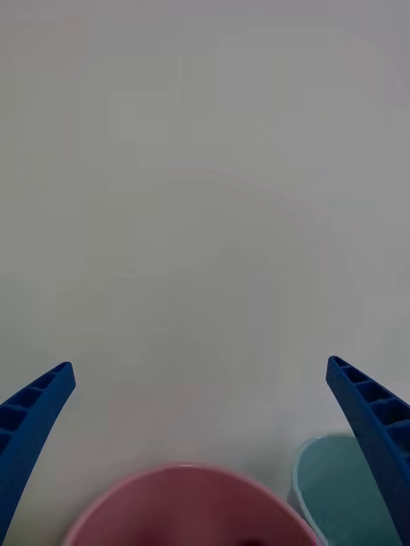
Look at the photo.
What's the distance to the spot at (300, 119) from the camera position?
313 millimetres.

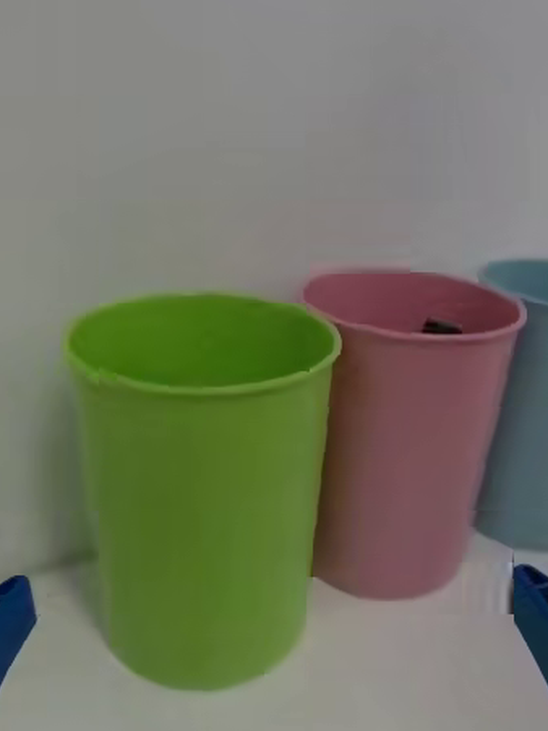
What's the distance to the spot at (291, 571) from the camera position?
402 millimetres.

